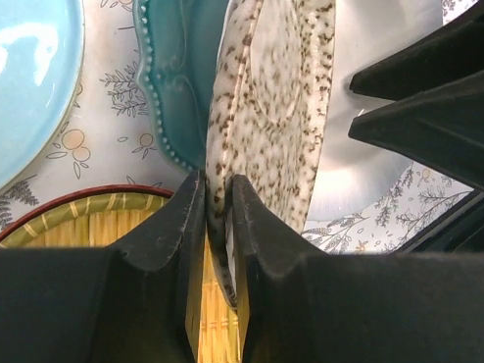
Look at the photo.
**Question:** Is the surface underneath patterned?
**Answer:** Yes, with a floral print.

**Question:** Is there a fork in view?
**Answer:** No, there is no fork in view.

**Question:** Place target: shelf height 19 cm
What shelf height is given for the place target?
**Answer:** The given shelf height is 19 cm.

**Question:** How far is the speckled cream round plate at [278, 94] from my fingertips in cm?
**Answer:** About 6.1 centimetres straight-line.

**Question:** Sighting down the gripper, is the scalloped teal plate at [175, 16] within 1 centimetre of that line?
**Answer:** no

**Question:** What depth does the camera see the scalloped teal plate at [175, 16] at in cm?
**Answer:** Approximately 19.1 centimetres.

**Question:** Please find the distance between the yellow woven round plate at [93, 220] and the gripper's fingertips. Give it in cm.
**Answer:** About 9.8 centimetres straight-line.

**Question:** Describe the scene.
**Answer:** Dark gripper fingers hold a cream plate with brown speckles, tilted almost edge-on. Beneath it are a pale blue dish, a scalloped teal dish, a white dish and a yellow woven round piece. They rest on a white surface printed with a fine floral pattern.

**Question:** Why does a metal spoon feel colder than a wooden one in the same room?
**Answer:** Metal conducts heat away from your hand faster than wood does.

